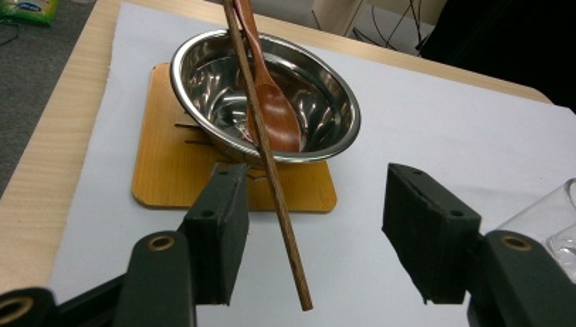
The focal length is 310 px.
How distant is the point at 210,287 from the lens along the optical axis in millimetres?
74

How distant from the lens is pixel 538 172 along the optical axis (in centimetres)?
37.2

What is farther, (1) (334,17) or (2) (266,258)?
(1) (334,17)

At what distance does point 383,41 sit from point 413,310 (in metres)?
2.353

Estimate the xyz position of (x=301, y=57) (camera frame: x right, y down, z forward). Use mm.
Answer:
(12, -90, 261)

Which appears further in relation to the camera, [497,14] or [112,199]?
[497,14]

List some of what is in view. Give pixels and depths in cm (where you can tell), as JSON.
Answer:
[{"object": "wooden spoon", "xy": [271, 108], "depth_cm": 23.3}, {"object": "chopstick", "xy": [275, 186]}, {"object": "wooden coaster", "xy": [162, 172], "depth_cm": 20.1}, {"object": "steel bowl", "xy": [318, 94], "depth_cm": 25.8}]

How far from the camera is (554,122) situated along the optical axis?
1.613 feet

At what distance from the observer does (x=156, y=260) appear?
0.198 ft

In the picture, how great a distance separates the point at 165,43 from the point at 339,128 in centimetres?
18.7

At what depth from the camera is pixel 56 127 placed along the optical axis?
0.726ft

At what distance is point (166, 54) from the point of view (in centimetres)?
27.9

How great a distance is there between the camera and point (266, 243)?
0.643 ft

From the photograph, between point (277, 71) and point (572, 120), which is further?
point (572, 120)

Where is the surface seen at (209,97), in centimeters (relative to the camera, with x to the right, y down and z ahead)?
(-6.0, -5.0, 23.5)

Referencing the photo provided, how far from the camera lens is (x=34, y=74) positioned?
1.034 metres

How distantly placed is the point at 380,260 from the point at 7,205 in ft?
0.777

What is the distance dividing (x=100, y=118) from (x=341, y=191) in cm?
18.4
